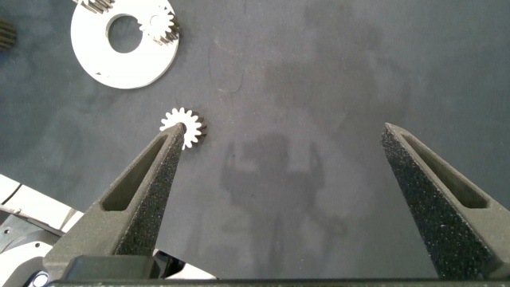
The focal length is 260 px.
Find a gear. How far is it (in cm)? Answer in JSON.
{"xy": [160, 24], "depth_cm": 29.9}
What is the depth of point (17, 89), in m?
0.346
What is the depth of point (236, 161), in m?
0.338
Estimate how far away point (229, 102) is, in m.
0.335
